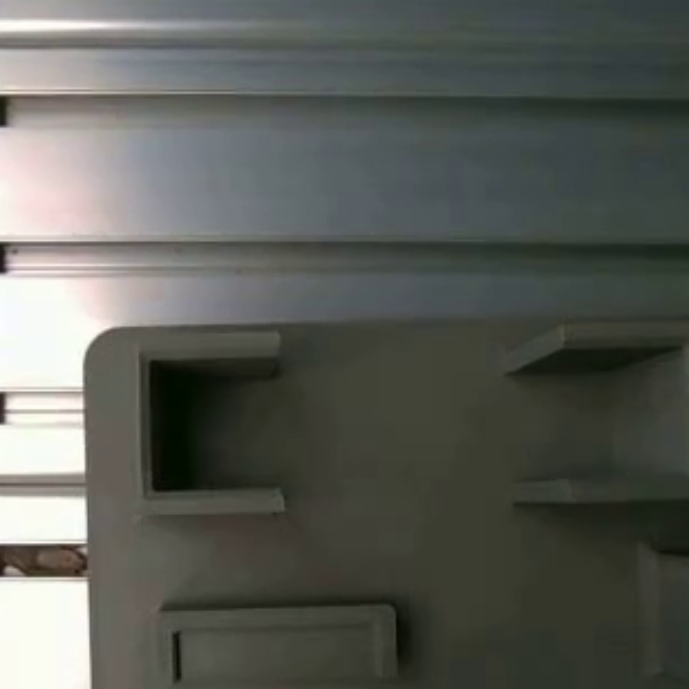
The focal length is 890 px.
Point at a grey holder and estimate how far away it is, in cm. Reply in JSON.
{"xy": [629, 381], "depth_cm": 21.4}
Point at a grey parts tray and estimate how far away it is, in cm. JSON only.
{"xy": [365, 520], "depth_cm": 22.3}
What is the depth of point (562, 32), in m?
0.24
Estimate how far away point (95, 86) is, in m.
0.23
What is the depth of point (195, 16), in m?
0.23
